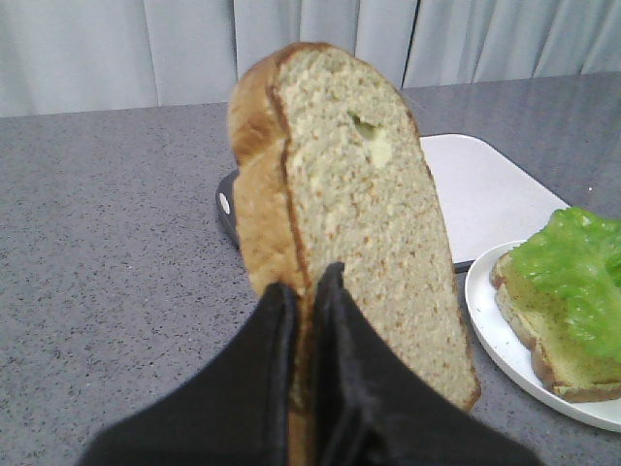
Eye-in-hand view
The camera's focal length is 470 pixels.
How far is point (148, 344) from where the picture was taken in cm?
It's about 34.5 cm away.
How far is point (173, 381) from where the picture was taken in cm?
Close to 32.1 cm.
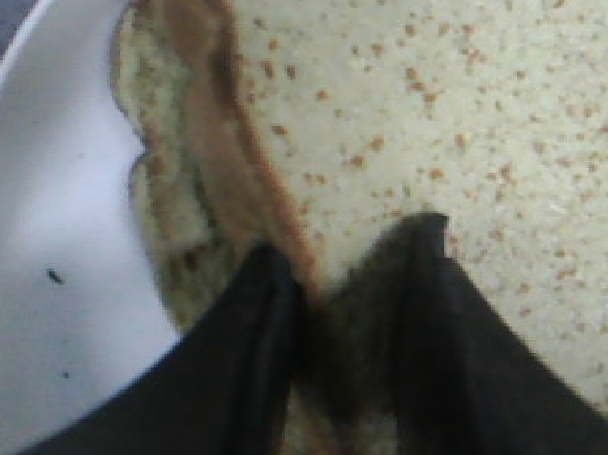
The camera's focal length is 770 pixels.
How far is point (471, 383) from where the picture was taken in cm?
It's about 8.4 cm away.
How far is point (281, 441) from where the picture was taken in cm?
Close to 12.4 cm.
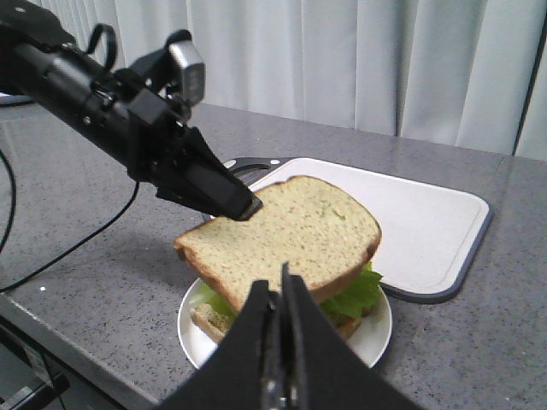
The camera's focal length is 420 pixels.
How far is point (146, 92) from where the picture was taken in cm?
It's about 29.4 cm away.
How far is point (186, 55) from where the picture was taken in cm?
Close to 34.3 cm.
